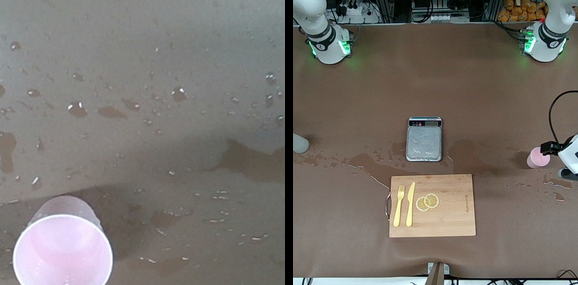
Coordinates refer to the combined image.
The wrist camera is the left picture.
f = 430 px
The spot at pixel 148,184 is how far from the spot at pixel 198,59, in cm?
11.8 cm
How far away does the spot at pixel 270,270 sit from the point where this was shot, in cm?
43.9 cm
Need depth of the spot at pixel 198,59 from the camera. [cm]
38.8 cm
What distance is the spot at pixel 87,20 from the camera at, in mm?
368 mm
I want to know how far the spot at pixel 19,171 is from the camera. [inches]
15.1 in
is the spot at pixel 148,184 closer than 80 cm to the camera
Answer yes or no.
yes
